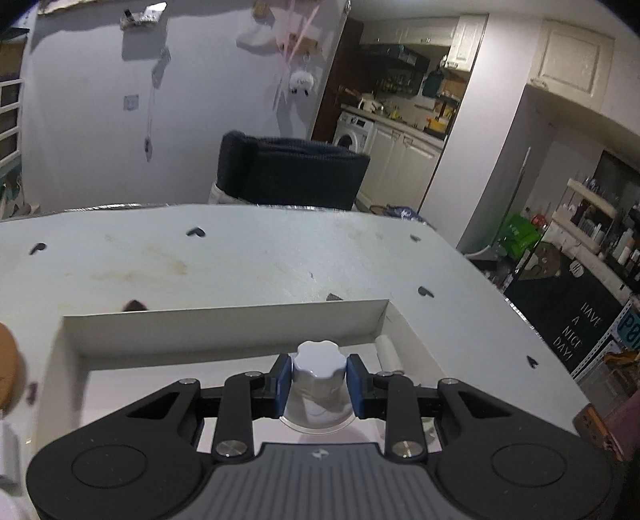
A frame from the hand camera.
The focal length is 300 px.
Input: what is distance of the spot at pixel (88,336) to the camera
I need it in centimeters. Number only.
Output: 19.1
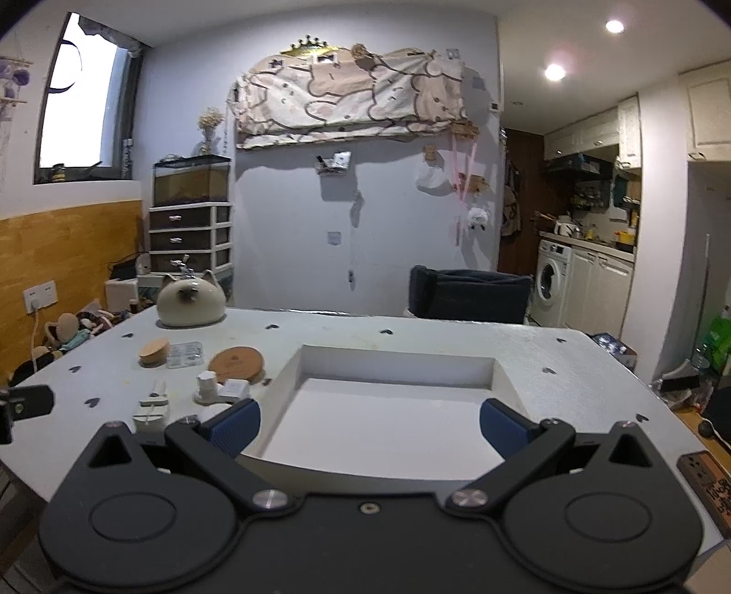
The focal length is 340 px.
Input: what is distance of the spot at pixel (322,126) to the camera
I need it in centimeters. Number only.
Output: 119.2
